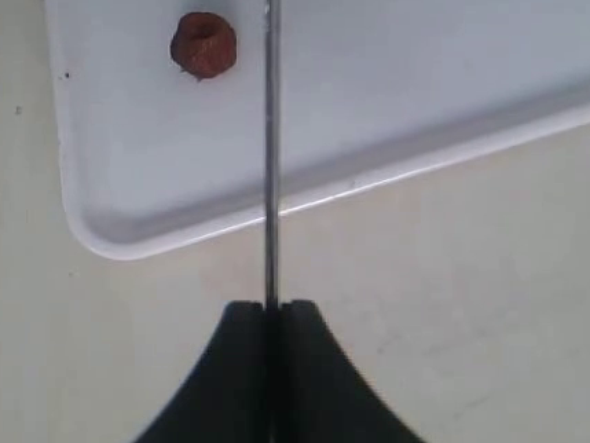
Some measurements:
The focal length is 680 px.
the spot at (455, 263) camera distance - 9.7 inches
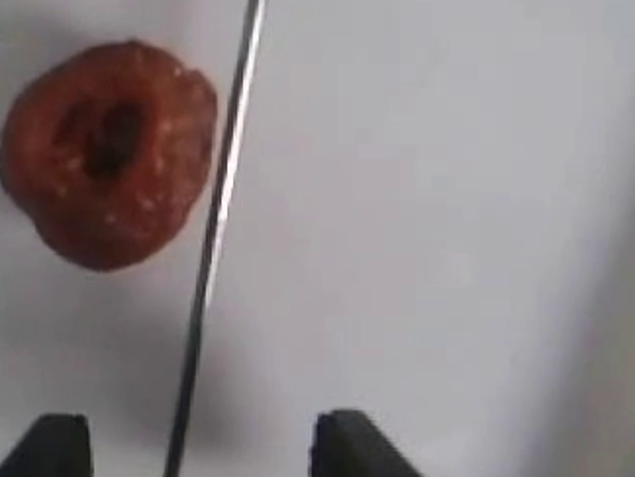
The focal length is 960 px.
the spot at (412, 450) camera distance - 5.4 inches
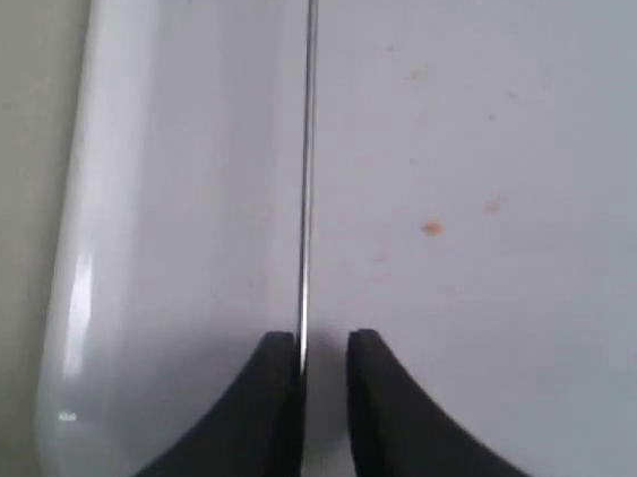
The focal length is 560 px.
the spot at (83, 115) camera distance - 6.5 inches
